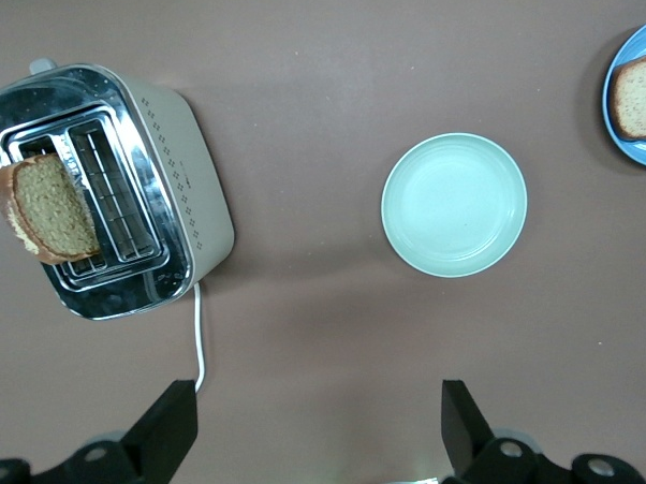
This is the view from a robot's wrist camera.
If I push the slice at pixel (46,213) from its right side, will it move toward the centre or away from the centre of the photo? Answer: Away from the centre.
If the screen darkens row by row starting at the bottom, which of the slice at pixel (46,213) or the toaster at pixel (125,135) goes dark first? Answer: The slice.
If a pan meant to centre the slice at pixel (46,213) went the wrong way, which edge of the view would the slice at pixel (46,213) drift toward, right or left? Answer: Left.
